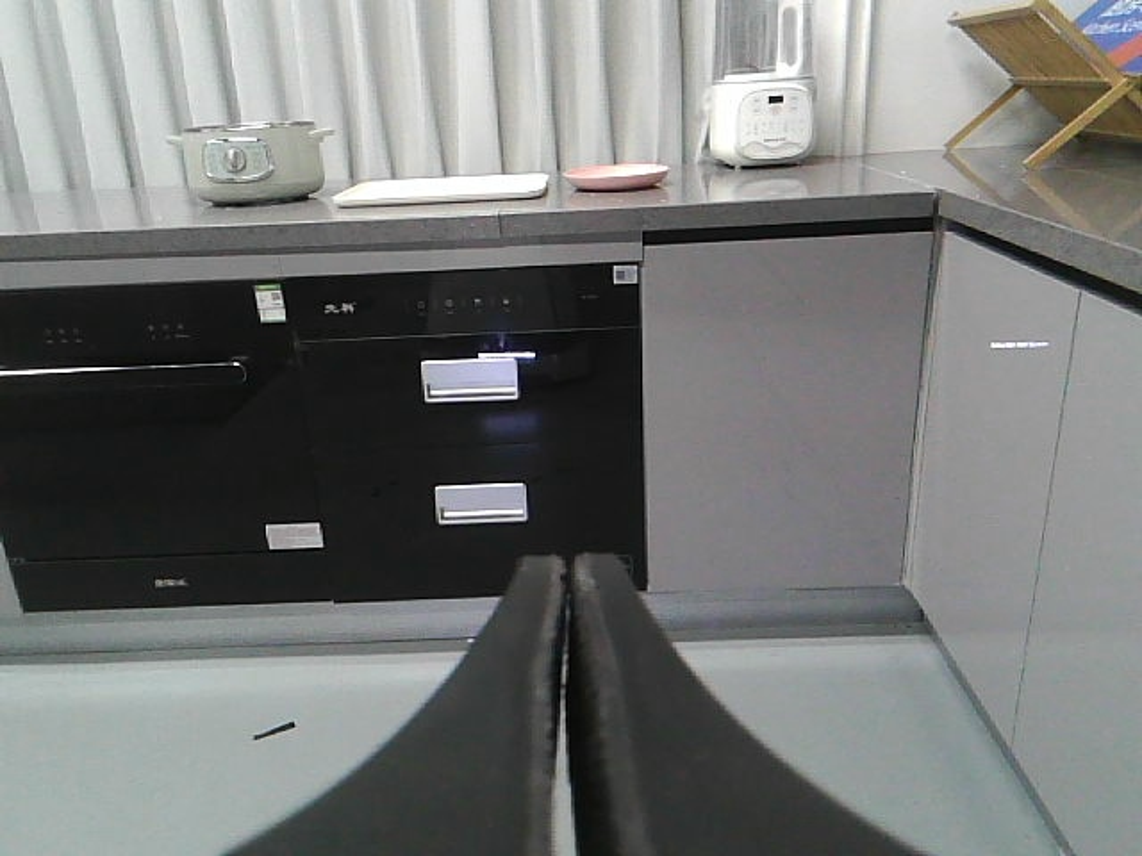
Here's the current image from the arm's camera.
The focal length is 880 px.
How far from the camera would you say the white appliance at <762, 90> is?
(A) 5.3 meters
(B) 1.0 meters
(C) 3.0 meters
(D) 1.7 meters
(D)

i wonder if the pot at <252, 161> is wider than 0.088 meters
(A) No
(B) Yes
(B)

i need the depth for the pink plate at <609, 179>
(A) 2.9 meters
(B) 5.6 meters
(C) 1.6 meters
(C)

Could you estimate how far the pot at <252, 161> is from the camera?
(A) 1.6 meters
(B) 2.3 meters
(A)

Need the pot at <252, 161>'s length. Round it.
0.2 meters.

